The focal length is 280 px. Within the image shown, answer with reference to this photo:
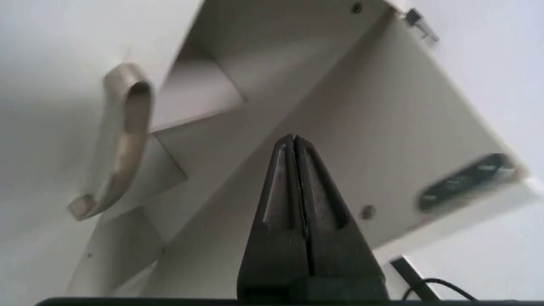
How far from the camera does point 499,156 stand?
7.39 inches
